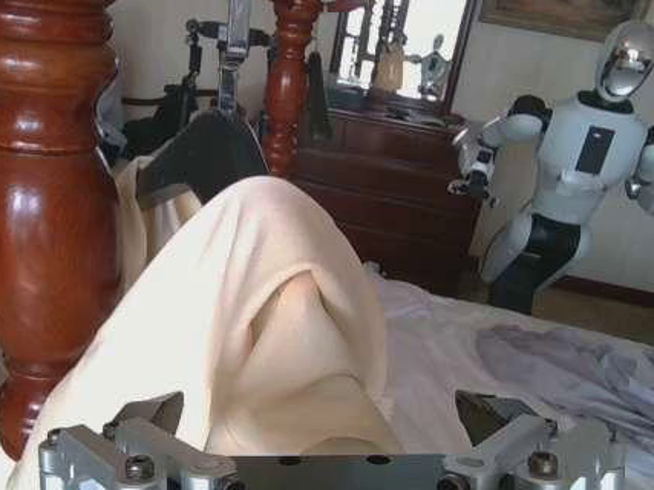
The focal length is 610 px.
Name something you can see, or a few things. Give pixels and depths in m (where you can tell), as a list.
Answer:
- hanger [199,153]
- coat stand [42,196]: 0.297 m

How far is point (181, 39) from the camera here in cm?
352.9

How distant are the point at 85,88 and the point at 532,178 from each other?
11.627ft

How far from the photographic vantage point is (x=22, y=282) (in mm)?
306

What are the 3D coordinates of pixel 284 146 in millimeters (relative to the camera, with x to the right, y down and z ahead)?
(-89, -202, 1245)

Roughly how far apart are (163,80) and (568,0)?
2.288 meters

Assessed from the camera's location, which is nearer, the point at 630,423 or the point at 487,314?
the point at 630,423

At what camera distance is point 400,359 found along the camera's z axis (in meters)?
1.413

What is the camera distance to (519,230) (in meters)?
2.125

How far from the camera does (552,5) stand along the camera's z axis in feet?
10.629

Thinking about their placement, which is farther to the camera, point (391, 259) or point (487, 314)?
point (391, 259)

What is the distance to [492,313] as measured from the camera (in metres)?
1.734

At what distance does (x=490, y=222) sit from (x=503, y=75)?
0.847m

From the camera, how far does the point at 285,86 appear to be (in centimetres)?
119.8

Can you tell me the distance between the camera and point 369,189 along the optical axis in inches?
126.52

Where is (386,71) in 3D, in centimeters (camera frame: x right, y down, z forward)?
(32.8, -96.6, 341.5)

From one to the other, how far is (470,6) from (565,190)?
168.8 centimetres

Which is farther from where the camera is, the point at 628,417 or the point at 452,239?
the point at 452,239
